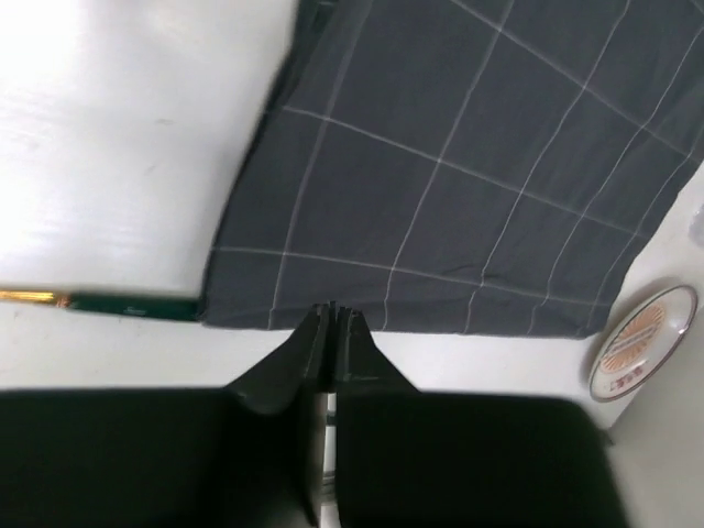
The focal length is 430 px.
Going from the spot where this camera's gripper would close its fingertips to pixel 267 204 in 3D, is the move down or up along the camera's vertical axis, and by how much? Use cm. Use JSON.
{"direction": "up", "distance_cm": 5.5}

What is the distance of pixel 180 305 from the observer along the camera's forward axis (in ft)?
0.898

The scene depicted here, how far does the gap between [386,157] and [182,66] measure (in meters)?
0.133

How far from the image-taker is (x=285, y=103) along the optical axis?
238 mm

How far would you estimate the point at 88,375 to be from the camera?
27.2 centimetres

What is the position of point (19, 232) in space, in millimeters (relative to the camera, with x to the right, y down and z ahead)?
(-169, -18, 216)

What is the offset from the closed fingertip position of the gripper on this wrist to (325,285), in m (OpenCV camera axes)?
(-0.013, -0.004, 0.161)

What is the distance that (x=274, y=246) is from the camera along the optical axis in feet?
0.894

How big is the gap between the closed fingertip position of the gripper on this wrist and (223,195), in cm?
13.8

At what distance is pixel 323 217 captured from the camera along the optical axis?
28.5 centimetres

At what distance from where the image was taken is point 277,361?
9.6 centimetres

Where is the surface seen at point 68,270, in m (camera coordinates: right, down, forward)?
(-0.156, 0.001, 0.236)

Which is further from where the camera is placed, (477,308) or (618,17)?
(477,308)

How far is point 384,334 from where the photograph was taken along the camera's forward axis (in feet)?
1.237

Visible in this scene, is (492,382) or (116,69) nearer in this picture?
(116,69)

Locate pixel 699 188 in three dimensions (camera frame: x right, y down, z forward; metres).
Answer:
(0.399, -0.091, 0.491)

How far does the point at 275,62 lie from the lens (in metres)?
0.230

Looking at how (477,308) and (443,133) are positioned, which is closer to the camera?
(443,133)

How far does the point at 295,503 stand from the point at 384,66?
9.48 inches

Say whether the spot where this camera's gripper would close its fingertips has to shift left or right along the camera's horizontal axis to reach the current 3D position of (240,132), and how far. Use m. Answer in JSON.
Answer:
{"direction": "left", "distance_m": 0.056}

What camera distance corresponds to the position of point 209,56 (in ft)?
0.706

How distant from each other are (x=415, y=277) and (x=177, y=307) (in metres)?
0.181

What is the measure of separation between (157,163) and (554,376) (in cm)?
54.0

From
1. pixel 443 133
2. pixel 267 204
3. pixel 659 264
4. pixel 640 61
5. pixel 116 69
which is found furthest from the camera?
pixel 659 264

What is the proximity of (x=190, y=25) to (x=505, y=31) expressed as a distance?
194 mm

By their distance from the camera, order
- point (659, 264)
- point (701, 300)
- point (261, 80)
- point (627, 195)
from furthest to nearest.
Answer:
point (701, 300)
point (659, 264)
point (627, 195)
point (261, 80)

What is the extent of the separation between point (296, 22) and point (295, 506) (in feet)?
0.746
